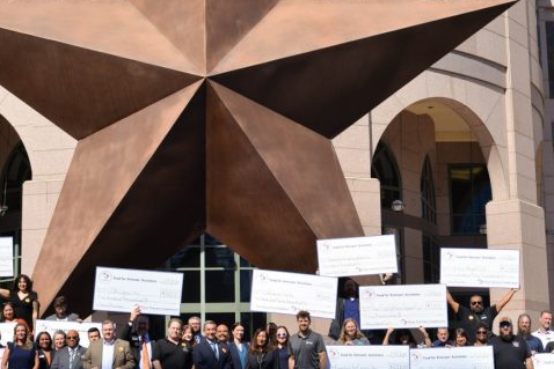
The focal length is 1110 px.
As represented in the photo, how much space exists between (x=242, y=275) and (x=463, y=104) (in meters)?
7.48

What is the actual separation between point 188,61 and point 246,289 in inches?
530

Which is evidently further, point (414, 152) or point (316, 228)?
point (414, 152)

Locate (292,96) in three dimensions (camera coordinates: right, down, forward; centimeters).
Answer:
(22, -121, 1532)

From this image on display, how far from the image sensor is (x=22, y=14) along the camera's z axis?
1527cm

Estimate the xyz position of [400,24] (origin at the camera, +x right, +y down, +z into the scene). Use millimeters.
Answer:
(1683, -2181, 15155)

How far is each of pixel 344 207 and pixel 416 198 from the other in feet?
55.4

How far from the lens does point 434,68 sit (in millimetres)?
28915

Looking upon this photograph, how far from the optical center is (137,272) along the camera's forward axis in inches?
578

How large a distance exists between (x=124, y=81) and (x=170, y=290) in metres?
2.86

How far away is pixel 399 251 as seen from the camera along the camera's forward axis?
31.4 m

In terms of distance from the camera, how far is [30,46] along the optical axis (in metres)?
14.9

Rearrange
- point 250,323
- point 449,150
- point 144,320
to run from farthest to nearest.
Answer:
point 449,150 → point 250,323 → point 144,320

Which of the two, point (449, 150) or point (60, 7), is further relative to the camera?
point (449, 150)

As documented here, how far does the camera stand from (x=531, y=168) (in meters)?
31.2

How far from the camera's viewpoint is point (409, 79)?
1631cm

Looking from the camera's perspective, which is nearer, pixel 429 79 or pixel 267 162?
pixel 267 162

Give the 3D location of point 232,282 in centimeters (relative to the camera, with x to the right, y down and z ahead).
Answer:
(-111, 244, 2756)

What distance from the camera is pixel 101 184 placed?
593 inches

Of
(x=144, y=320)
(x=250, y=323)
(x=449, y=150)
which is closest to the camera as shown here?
(x=144, y=320)

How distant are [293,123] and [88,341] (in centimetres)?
415

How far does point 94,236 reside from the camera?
14803 mm

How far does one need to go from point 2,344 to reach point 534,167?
2005 cm
